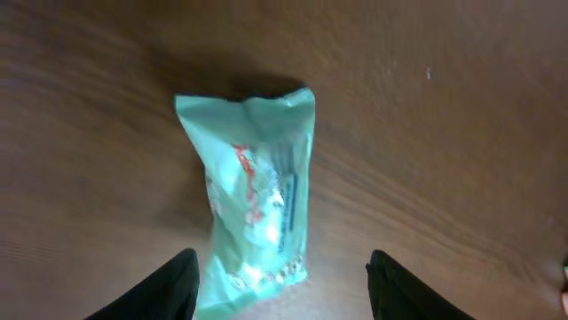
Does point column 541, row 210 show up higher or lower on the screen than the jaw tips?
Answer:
higher
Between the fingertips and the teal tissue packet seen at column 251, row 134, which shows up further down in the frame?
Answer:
the fingertips
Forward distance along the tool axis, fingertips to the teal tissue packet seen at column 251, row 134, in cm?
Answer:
5.9
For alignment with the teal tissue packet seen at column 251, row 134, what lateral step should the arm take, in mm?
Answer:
left: 15
